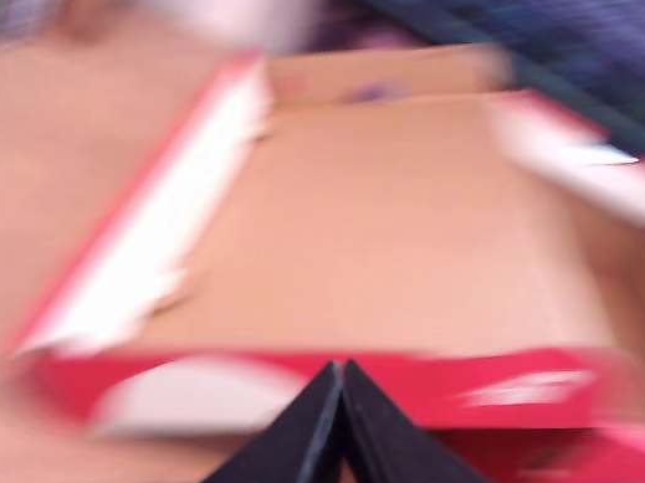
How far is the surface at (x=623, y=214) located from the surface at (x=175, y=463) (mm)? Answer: Straight line: 460 mm.
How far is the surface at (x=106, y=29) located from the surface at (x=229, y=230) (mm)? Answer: Straight line: 219 mm.
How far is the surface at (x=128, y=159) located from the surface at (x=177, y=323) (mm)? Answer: Straight line: 143 mm.
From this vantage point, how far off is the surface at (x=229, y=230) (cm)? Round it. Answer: I'd say 33 cm.
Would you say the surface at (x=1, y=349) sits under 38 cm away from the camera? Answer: Yep
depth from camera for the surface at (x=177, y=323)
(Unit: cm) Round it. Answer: Maybe 27 cm.
